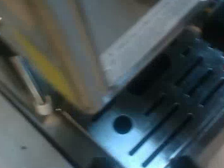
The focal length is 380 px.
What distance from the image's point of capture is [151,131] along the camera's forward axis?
13.42 inches

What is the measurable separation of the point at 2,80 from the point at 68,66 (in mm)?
257

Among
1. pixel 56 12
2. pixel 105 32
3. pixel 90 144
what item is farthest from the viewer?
pixel 90 144

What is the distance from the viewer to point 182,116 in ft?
1.13

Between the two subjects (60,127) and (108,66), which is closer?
(108,66)

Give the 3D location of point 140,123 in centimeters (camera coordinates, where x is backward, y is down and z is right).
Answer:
(-34.7, 3.6, 2.5)

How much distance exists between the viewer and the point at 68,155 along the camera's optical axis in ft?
1.15

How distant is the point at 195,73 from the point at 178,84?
20 millimetres

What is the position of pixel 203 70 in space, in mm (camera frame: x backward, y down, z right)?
(-363, -13, 87)

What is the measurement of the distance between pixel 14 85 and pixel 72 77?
18.2cm

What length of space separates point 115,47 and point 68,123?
22.4 centimetres

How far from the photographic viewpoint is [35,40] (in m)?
0.14

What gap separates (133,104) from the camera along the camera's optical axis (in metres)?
0.36

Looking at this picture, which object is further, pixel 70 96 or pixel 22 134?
pixel 22 134

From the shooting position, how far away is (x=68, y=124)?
14.13 inches

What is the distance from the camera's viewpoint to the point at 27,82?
30.6cm

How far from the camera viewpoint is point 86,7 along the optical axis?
0.386 ft

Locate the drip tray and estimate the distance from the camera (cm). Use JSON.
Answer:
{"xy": [177, 118], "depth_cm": 34.4}
